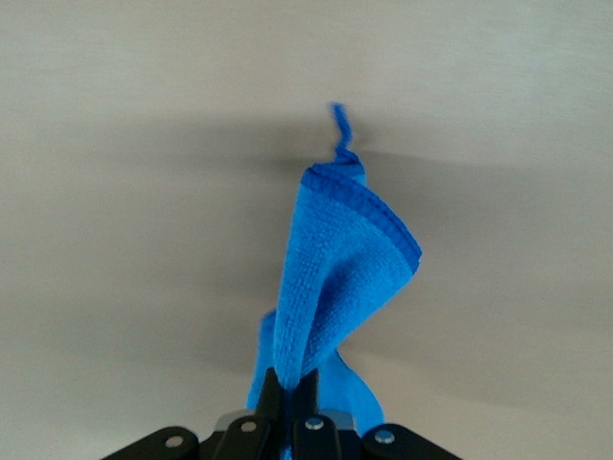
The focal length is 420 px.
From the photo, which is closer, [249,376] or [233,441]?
[233,441]

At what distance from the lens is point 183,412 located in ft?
1.148

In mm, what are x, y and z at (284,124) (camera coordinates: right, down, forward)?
(-14, -67, 269)

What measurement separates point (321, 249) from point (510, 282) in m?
0.176

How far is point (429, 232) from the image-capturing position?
26.7cm

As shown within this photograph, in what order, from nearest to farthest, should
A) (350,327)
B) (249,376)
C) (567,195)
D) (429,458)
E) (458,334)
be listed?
(429,458)
(350,327)
(567,195)
(458,334)
(249,376)

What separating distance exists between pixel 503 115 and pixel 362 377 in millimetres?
199

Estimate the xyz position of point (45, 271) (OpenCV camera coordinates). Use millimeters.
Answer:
(-209, 33, 342)

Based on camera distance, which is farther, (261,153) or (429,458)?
(261,153)

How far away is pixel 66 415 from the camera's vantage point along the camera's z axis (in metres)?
0.381

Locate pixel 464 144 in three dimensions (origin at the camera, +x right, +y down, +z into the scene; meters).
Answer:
(0.094, -0.051, 0.248)

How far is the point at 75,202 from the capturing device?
318 mm

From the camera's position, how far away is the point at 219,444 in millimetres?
109

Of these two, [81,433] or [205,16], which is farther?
[81,433]

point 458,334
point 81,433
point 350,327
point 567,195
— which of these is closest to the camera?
point 350,327

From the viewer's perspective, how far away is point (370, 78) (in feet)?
0.820

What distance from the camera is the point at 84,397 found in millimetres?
370

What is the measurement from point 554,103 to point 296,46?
0.152 meters

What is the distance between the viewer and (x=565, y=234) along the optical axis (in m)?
0.248

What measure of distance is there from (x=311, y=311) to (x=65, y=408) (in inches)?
13.69

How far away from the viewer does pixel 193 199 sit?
0.297 m

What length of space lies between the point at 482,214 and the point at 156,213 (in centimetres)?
22.1

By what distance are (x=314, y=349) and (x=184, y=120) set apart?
19.9 centimetres
